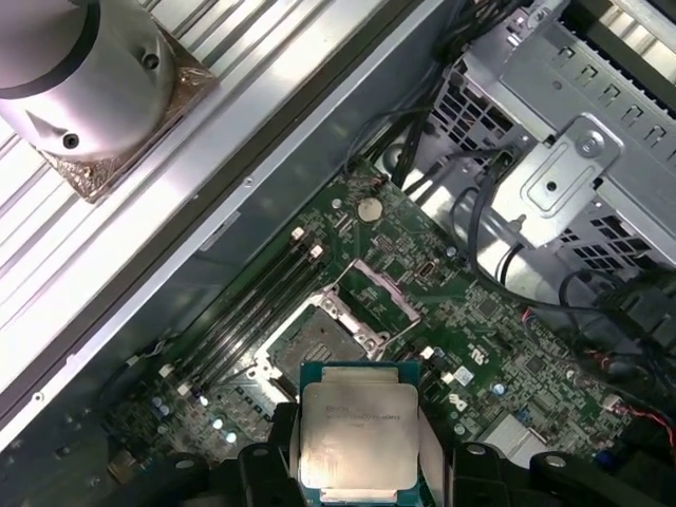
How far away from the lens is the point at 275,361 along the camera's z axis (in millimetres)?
331

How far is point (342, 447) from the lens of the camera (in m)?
0.15

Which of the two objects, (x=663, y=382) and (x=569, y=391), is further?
(x=569, y=391)

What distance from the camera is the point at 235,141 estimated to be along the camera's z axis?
0.37 m

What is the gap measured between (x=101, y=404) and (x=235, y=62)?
30.1 cm

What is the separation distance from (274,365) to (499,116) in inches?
9.61

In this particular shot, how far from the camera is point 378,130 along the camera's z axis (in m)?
0.35

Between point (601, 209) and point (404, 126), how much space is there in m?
0.17

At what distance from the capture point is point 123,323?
0.628 feet

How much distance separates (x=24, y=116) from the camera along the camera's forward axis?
30.3cm

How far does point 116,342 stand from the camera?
0.800ft

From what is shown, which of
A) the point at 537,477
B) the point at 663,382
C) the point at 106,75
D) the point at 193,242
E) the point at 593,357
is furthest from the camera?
the point at 593,357

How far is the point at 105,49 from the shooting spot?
29.3 cm

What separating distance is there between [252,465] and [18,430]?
0.15 m

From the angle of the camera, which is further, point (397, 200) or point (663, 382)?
point (397, 200)

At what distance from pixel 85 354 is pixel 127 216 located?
8.20 inches

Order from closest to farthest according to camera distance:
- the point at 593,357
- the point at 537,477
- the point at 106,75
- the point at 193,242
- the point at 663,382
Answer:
1. the point at 537,477
2. the point at 193,242
3. the point at 663,382
4. the point at 106,75
5. the point at 593,357

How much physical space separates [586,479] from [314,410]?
0.09 m

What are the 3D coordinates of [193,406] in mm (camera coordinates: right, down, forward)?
(-113, 118, 332)

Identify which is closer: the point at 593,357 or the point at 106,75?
the point at 106,75

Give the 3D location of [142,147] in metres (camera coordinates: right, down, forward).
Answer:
(-0.169, -0.097, 0.364)

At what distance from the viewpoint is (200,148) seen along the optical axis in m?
0.37

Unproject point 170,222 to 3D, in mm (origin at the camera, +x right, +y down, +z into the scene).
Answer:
(-76, -17, 193)
